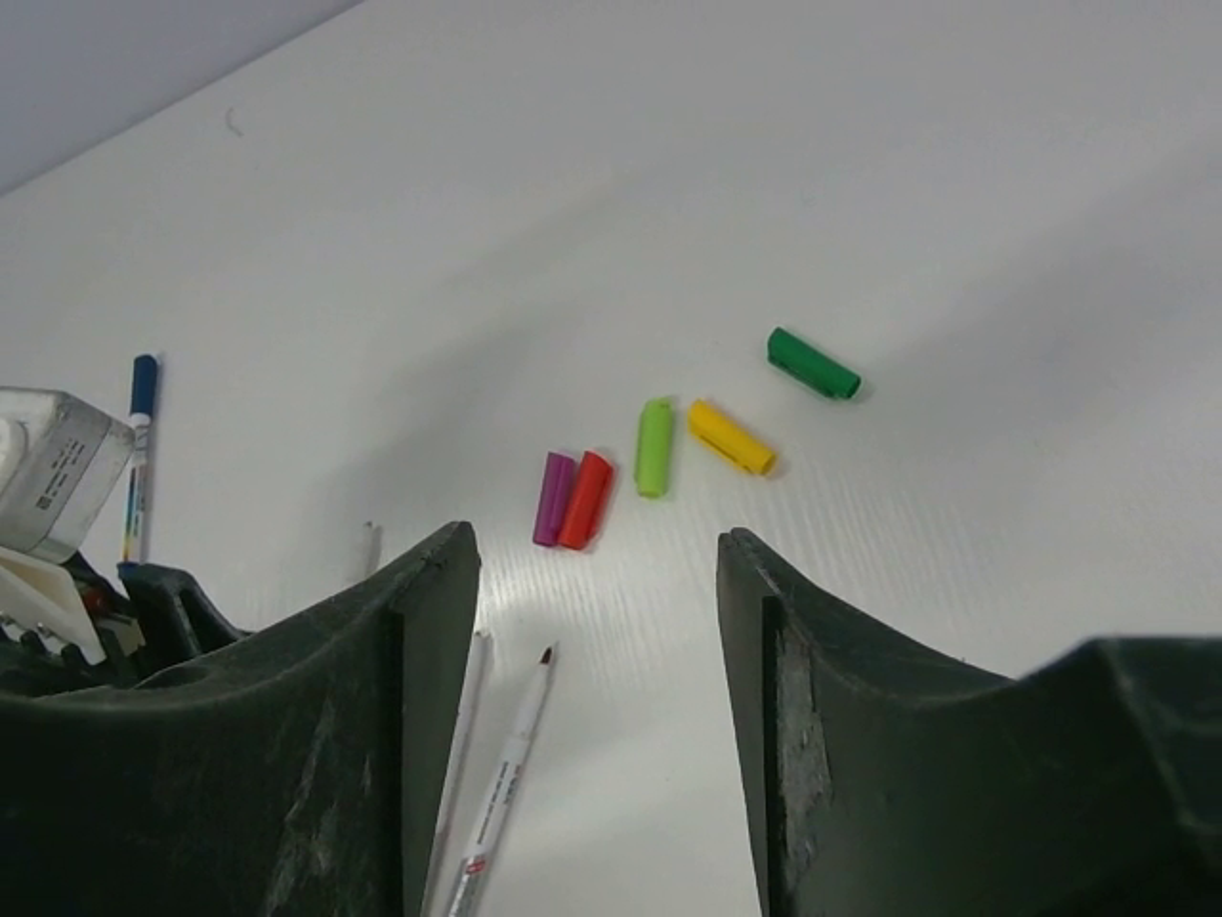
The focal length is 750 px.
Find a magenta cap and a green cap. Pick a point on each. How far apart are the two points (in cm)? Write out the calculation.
Magenta cap: at (558, 472), depth ≈ 32.6 cm
Green cap: at (791, 354), depth ≈ 30.9 cm
Offset across the image ≈ 10.9 cm
Depth offset = 32.6 − 30.9 = 1.7 cm
Straight-line distance = √(offset across the image² + depth offset²) = √(10.9² + 1.7²) = 11.0 cm
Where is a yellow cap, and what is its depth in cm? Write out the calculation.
Location: (711, 425)
Edge pixels: (688, 410), (770, 469)
Apparent size = √((770 − 688)² + (469 − 410)²) = 101 px
Actual size ≈ 4.3 cm
Depth = focal length × actual size / apparent size = 750 × 4.3 / 101 = 31.9 cm
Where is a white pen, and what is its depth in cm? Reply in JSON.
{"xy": [503, 788], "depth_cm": 28.6}
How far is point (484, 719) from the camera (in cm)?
30.4
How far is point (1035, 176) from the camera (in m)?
0.310
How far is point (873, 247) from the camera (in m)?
0.324
